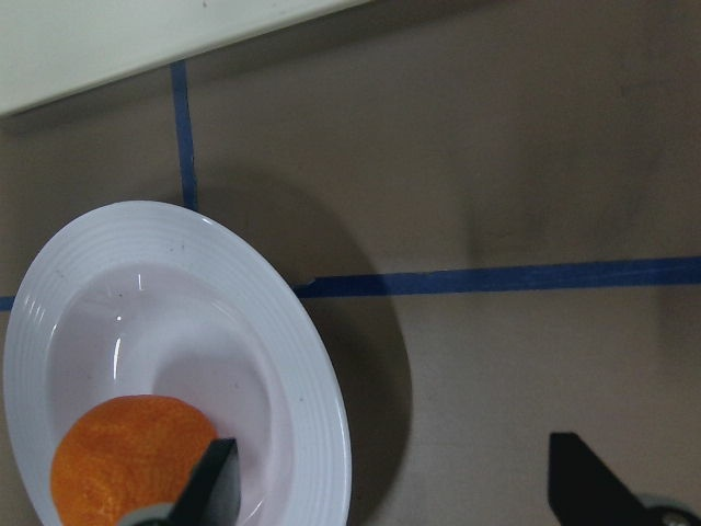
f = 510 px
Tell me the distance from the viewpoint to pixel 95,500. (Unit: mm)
The camera is 213 millimeters from pixel 95,500.
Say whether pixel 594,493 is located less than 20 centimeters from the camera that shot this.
Yes
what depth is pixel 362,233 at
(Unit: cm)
It's roughly 23.2 centimeters from the lens.
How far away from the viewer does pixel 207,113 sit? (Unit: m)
0.260 meters from the camera.
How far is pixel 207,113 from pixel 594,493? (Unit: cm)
Just about 23.4 centimeters.
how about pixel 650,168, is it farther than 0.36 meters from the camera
No
